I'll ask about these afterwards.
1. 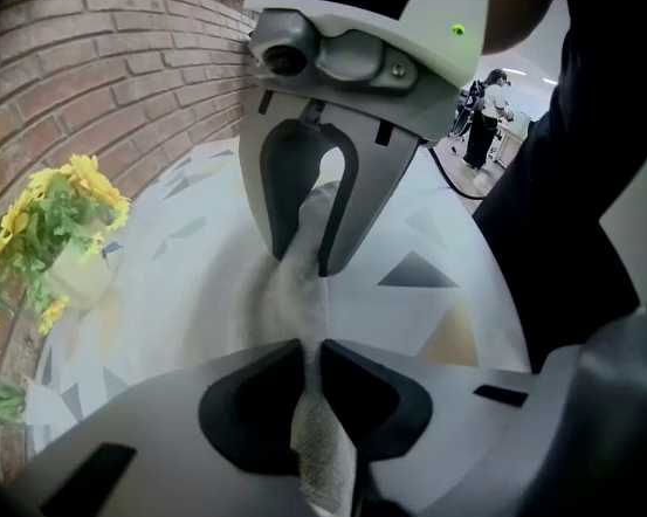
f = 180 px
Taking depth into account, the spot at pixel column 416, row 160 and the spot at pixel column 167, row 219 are 0.45 metres apart.
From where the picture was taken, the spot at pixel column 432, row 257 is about 0.17 metres away.
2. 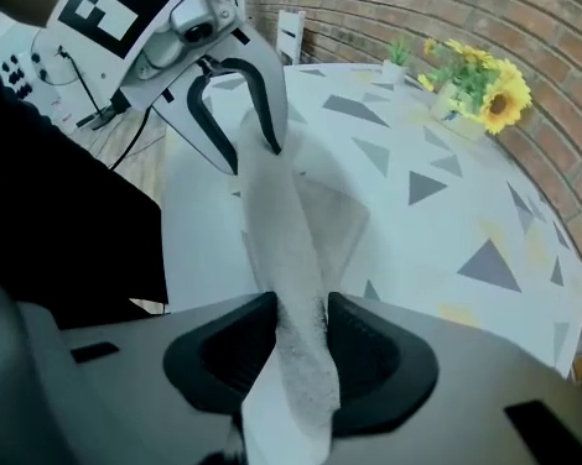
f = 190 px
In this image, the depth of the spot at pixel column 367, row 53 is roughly 0.43 metres.
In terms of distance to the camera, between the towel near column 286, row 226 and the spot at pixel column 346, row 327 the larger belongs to the towel near column 286, row 226.
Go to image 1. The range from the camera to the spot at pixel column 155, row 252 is 0.17 metres.
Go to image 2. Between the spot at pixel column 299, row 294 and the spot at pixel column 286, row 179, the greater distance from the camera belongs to the spot at pixel column 286, row 179.
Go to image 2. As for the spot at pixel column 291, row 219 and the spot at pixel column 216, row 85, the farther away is the spot at pixel column 216, row 85.
